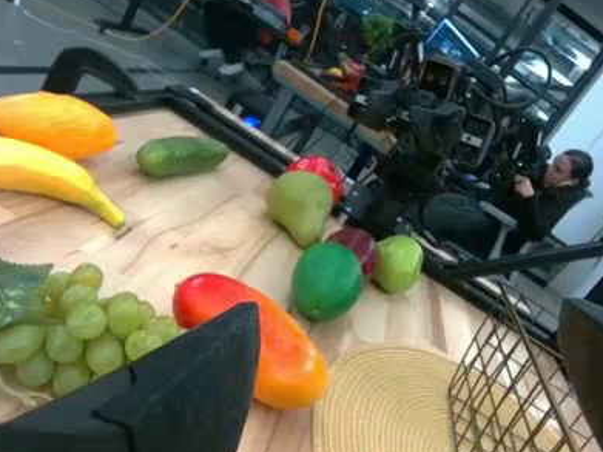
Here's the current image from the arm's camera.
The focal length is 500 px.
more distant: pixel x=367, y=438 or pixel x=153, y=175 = Pixel x=153, y=175.
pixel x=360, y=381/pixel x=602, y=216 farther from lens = Pixel x=602, y=216.
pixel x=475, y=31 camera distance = 4.44 metres.
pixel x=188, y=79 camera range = 3.89 metres.
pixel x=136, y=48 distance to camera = 3.82 metres.
